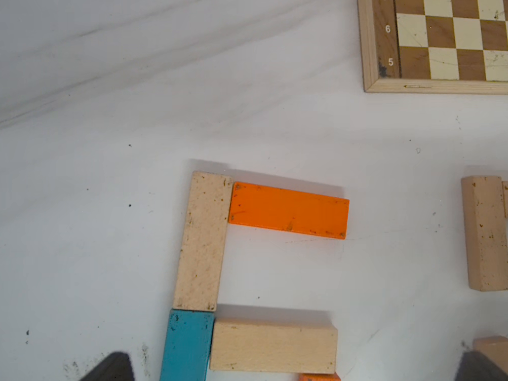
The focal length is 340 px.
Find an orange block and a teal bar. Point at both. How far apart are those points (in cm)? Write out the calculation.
Orange block: pixel (269, 207), depth ~ 25.0 cm
Teal bar: pixel (191, 324), depth ~ 23.0 cm
Offset in the image plane ~ 8.8 cm
Depth offset = 25.0 - 23.0 = 2.0 cm
Straight-line distance = sqrt(offset in the image plane**2 + depth offset**2) = sqrt(8.8**2 + 2.0**2) = 9.0 cm
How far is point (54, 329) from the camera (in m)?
0.227
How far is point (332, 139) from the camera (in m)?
0.281
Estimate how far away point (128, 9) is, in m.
0.260
